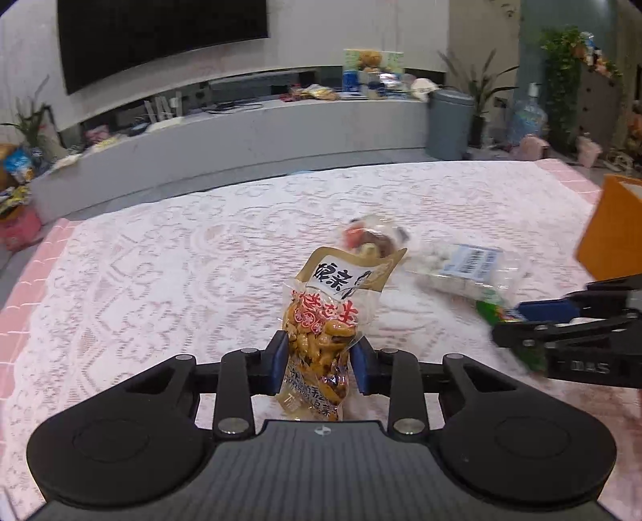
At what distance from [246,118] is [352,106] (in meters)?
0.546

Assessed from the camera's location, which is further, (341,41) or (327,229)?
(341,41)

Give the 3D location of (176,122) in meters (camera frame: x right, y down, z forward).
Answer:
(-0.742, -0.746, 1.275)

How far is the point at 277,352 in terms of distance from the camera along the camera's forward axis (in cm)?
11.5

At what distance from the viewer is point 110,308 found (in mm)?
255

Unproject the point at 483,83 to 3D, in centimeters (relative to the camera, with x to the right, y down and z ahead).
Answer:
(103.5, -119.1, 146.5)

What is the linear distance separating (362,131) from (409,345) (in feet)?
5.031

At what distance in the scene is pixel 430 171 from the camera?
448 millimetres

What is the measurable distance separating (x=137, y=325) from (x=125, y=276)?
84mm

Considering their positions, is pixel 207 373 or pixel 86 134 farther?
pixel 86 134

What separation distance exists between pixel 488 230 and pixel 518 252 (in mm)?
48

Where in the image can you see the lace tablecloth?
(161, 281)

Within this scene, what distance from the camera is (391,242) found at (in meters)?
0.270

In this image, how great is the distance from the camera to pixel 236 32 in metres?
1.125

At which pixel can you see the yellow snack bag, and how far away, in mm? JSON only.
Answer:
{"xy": [321, 333], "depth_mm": 142}

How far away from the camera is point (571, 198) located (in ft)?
1.310

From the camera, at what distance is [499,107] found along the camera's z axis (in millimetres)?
1821

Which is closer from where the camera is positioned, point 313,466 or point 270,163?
point 313,466

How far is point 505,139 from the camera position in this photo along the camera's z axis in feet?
6.192
